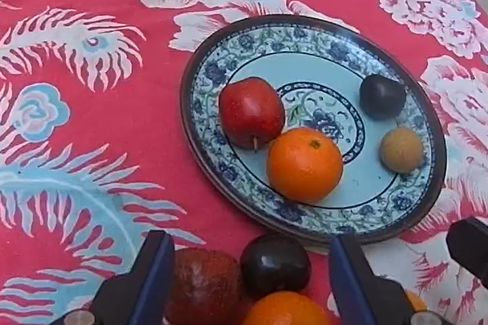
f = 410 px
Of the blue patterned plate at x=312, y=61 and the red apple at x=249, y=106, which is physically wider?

blue patterned plate

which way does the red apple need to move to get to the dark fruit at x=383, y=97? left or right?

right

